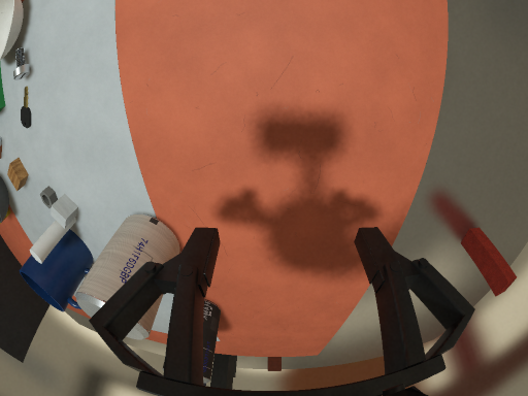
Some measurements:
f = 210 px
How far is it from the fingertips to the cylinder seen at (48, 240)?
Options: 14.2 cm | 28.0 cm
Answer: 28.0 cm
Determine the left-right offset of the can seen at (124, 261) from the fingertips.
Options: 12.7 cm left | 12.7 cm right
Answer: 12.7 cm left
How far in front of the tool tip does the can seen at (124, 261) sit along the gripper's axis, ignoring sideways offset?
Options: 2.1 cm | 1.1 cm | 0.5 cm
Answer: 2.1 cm
